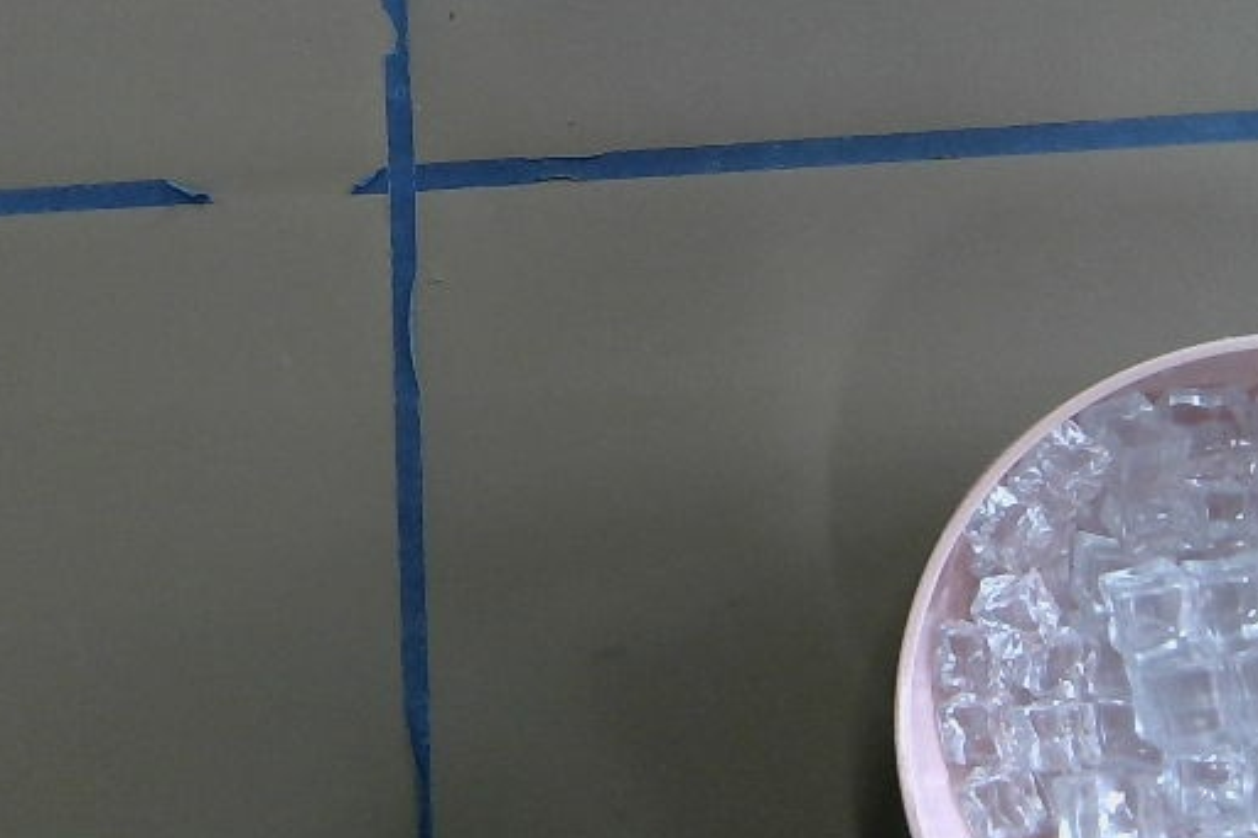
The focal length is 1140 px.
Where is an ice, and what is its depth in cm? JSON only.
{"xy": [1003, 812], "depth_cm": 33.1}
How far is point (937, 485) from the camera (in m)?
0.386
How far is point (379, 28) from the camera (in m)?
0.415
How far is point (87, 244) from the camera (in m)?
0.428
